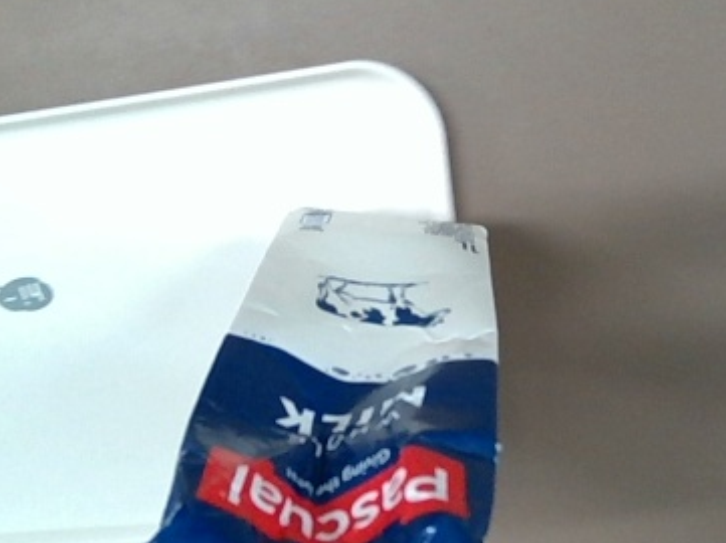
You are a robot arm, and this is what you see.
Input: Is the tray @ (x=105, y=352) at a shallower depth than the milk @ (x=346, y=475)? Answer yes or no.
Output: no
